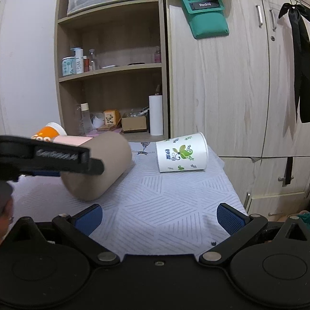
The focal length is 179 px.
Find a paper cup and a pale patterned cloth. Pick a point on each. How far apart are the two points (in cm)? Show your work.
Paper cup: pixel (181, 152), depth: about 29.1 cm
Pale patterned cloth: pixel (173, 195), depth: about 25.8 cm
Gap across the image: about 6.7 cm
Depth gap = 29.1 - 25.8 = 3.3 cm
Total distance = sqrt(gap across the image^2 + depth gap^2) = sqrt(6.7^2 + 3.3^2) = 7.5 cm
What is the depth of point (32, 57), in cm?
88.6
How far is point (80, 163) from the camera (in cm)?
14.3
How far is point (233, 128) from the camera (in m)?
0.65
